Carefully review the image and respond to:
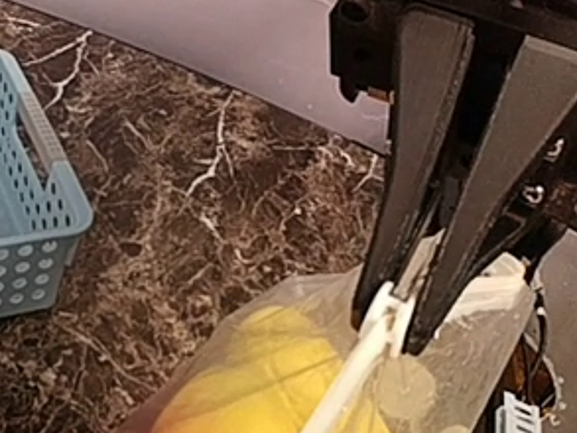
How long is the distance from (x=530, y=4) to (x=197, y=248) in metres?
0.394

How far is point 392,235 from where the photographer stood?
151mm

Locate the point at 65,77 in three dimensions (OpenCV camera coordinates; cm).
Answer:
(-21.4, -14.0, 63.1)

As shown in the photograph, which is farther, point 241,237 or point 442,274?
point 241,237

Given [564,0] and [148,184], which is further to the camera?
[148,184]

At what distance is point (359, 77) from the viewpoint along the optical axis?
0.183 meters

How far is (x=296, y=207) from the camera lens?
2.014ft

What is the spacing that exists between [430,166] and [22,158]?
36.2cm

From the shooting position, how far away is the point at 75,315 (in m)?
0.431

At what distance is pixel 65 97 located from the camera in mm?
605

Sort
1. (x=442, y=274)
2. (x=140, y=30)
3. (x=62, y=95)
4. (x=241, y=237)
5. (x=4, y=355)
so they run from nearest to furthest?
(x=442, y=274), (x=4, y=355), (x=241, y=237), (x=62, y=95), (x=140, y=30)

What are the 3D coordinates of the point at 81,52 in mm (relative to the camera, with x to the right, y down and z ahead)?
(-212, -177, 677)

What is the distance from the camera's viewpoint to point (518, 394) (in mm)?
548

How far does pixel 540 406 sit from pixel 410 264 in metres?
0.470

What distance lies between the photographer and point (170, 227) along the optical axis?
1.741 feet

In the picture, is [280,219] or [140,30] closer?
[280,219]

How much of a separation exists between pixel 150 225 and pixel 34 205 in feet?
0.382

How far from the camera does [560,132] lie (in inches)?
6.02

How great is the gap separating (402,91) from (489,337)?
88mm

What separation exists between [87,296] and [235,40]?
0.407 meters

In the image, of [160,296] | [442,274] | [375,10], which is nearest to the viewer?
[442,274]

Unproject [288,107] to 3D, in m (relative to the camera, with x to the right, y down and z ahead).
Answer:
(0.002, -0.128, 0.793)

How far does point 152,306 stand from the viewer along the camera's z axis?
46.6 centimetres
